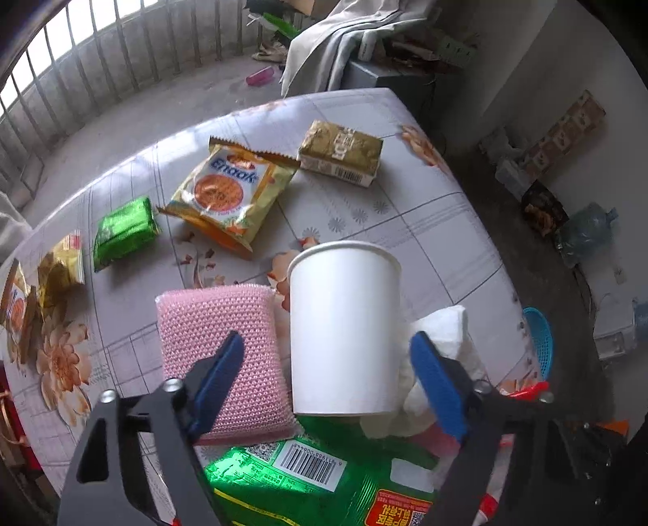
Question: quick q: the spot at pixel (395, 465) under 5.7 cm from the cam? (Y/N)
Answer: N.

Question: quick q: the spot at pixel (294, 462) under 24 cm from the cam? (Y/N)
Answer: Y.

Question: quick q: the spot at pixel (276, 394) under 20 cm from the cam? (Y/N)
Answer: Y.

